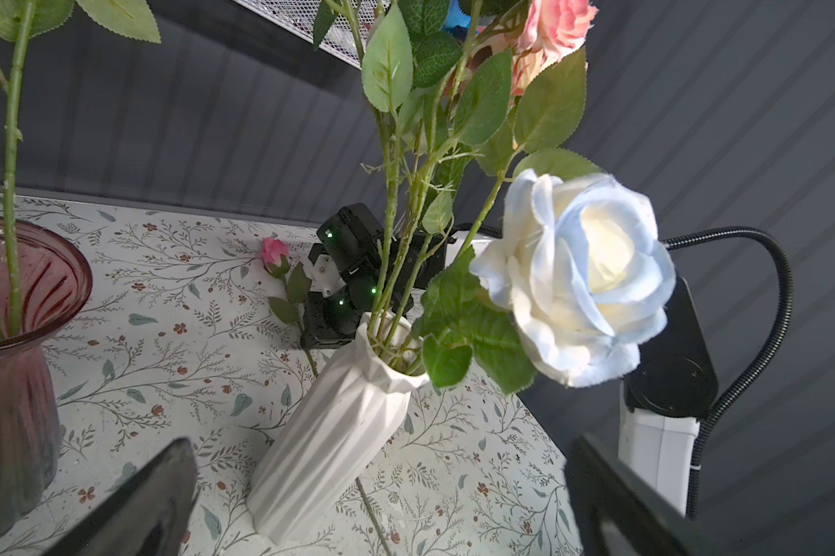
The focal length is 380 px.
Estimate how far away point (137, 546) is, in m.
0.073
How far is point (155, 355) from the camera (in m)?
0.449
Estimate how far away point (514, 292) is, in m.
0.141
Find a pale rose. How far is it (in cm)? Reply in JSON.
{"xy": [580, 271], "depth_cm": 13.5}
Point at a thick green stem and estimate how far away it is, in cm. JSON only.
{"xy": [13, 136], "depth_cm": 21.8}
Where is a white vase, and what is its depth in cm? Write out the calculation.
Position in the image: (348, 415)
Edge pixels: (295, 409), (367, 463)
Size in pixels = √((367 − 295)² + (463 − 409)²) = 90 px
Real size ≈ 7.5 cm
Depth = focal length × real size / size in pixels = 380 × 7.5 / 90 = 31.7 cm
